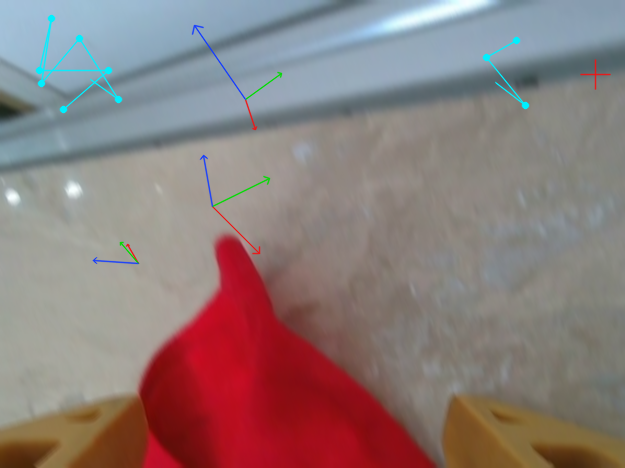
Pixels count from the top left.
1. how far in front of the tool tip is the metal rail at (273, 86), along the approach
Roughly 0.107 m
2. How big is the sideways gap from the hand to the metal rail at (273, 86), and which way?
Left by 0.009 m
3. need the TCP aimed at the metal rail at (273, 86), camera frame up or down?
Up
